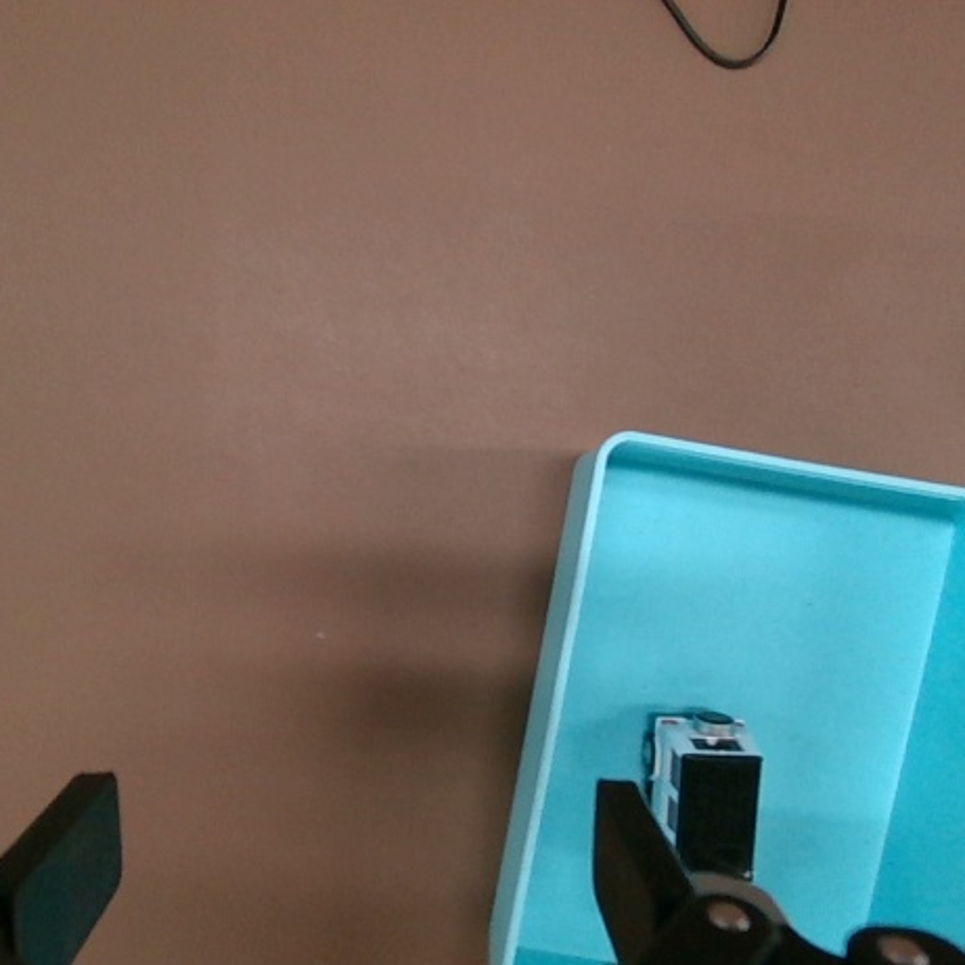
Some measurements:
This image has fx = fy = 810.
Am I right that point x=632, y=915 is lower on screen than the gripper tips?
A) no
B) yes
B
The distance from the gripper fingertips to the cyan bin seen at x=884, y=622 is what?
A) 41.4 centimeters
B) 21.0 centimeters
A
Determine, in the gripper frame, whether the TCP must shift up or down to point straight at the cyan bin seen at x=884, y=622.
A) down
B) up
A
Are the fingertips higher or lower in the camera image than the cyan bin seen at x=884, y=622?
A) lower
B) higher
A
